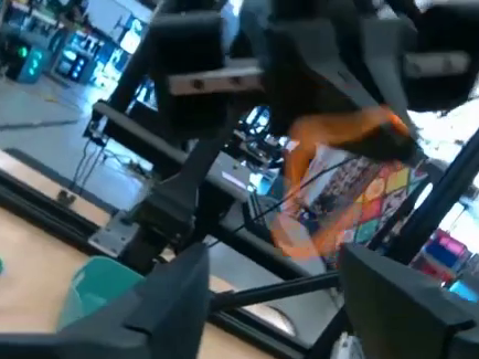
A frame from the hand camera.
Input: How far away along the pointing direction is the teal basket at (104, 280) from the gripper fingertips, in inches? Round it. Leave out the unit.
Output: 12
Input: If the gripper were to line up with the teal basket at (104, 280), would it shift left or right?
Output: left
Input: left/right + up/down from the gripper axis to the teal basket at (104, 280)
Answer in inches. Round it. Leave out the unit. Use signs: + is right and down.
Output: [-8, 8]
